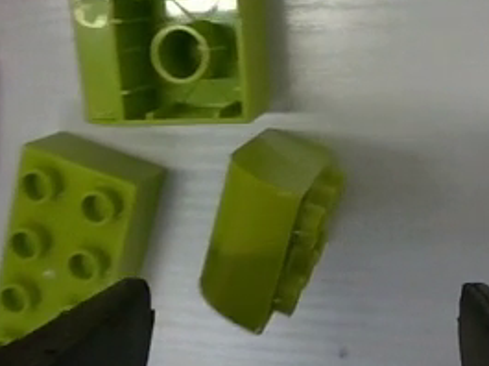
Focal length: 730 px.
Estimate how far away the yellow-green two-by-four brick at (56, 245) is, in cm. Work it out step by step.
Actual size ≈ 3.4 cm
Edge pixels: (6, 234), (141, 266)
Apparent size = √((141 - 6)² + (266 - 234)²) = 139 px
Distance from the camera = focal length · actual size / apparent size = 730 · 3.4 / 139 = 17.9 cm
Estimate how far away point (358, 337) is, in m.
0.20
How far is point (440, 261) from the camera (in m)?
0.19
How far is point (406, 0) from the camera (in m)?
0.17
